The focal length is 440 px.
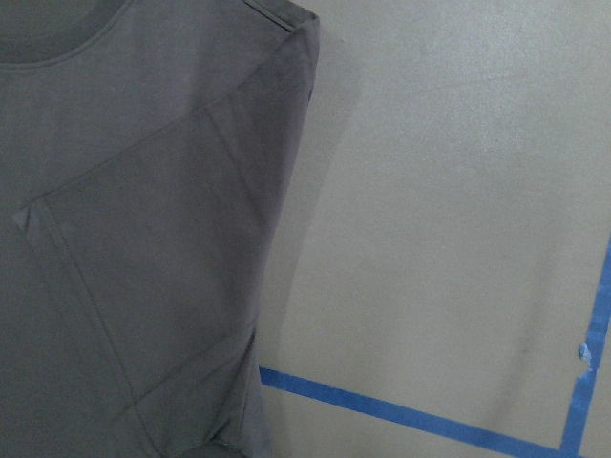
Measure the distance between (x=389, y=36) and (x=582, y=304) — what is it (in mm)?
186

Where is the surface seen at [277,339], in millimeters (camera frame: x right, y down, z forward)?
(-17, 65, 256)

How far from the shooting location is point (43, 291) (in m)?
0.27

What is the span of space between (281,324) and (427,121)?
14.5 centimetres

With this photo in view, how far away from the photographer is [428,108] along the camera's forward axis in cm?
25.5

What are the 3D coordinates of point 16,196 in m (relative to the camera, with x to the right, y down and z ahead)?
(-0.183, -0.020, 0.278)

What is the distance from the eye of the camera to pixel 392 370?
248 millimetres

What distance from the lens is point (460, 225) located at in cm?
24.9

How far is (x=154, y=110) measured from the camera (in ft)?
0.89

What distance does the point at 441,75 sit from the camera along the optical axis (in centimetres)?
25.5

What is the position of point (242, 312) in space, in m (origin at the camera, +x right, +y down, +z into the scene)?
(-0.037, 0.050, 0.258)

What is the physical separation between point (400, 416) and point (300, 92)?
195 mm

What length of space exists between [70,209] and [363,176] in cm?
18.0

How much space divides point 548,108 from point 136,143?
0.24 metres

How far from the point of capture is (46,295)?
0.889ft

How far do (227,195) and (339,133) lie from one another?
7.6cm

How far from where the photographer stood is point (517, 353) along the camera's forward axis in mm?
242

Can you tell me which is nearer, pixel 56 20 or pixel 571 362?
pixel 571 362

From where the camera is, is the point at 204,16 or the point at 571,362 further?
the point at 204,16

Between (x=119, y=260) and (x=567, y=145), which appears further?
(x=119, y=260)

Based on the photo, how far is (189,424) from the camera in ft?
0.83
